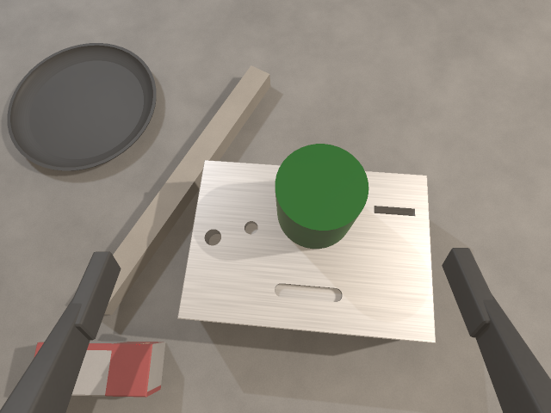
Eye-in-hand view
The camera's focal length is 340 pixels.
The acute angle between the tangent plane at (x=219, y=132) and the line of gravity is 90°.
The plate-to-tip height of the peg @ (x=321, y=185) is 0.046 metres.
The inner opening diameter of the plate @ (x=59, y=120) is 0.127 metres.
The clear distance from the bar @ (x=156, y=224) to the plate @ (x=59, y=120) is 0.048 metres.
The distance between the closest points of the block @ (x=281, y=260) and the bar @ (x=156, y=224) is 0.013 metres.
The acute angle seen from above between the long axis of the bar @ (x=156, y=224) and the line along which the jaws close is 59°.
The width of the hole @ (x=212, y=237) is 0.011 metres.
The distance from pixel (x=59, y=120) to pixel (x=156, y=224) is 0.146 metres.
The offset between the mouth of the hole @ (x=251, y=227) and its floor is 0.005 metres.
